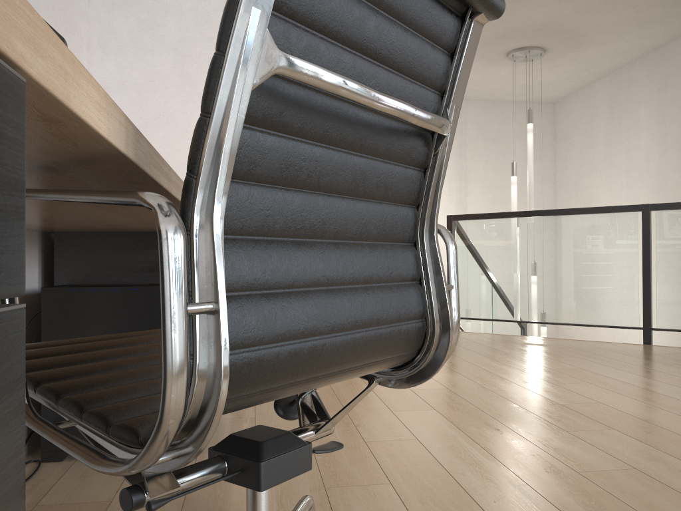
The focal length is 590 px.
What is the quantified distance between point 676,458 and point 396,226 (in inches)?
57.2

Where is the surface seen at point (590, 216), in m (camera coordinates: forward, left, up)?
(4.45, -1.89, 0.29)

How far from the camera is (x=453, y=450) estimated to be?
1.87 meters

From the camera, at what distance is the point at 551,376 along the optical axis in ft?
9.99

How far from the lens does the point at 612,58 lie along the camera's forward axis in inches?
241

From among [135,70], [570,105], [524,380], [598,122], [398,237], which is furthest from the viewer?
[570,105]

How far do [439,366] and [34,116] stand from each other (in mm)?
687

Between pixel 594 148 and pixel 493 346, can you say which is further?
pixel 594 148

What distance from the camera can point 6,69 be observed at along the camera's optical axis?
31 centimetres

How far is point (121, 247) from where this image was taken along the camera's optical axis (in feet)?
6.65

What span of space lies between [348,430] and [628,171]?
541 cm

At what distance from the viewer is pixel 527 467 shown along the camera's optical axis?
1.71 m

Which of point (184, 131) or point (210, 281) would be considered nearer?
point (210, 281)

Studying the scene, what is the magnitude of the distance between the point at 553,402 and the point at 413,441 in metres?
0.84

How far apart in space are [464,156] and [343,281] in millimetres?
7144

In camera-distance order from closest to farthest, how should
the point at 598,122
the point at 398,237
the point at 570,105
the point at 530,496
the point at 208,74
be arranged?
the point at 208,74 < the point at 398,237 < the point at 530,496 < the point at 598,122 < the point at 570,105

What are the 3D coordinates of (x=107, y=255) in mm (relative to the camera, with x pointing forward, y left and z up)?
(2020, 798, 1)

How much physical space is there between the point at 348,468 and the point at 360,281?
108cm

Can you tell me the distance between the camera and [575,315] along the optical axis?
451cm

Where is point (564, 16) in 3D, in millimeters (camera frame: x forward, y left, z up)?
(5065, -1922, 2053)

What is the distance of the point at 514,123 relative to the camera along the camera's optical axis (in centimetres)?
777

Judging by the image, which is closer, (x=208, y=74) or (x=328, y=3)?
(x=208, y=74)

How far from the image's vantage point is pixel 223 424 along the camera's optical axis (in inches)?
86.0
